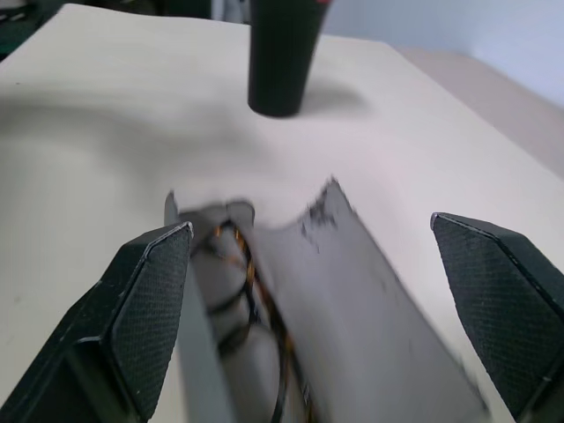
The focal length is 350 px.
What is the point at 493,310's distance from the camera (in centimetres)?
7.4

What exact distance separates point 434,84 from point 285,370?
1.766 ft

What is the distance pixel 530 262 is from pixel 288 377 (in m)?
0.127

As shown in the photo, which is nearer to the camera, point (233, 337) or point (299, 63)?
point (233, 337)

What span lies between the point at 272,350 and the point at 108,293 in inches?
4.94

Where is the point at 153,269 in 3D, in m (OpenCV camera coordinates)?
(-0.026, 0.012, 0.073)

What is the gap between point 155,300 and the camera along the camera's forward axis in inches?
2.89

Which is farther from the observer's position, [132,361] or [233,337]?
[233,337]

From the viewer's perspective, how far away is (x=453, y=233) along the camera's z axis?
9.0 cm

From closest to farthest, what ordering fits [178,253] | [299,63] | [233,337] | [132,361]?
[132,361] → [178,253] → [233,337] → [299,63]

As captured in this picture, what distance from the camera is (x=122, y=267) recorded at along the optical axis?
0.225 ft

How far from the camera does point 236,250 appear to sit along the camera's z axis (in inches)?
8.04

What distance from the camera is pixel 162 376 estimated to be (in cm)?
7.6

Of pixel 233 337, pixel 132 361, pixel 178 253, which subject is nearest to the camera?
pixel 132 361

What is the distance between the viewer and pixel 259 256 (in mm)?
211

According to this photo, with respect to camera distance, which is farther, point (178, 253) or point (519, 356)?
point (178, 253)

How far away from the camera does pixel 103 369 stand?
5.8 cm

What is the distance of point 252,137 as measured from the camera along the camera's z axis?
0.340 m

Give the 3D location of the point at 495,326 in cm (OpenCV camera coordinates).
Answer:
(4.6, 2.4, 7.3)

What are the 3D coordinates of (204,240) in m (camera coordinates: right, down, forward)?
(-0.042, 0.017, 0.202)

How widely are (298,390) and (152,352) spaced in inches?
4.41

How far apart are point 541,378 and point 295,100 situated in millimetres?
350
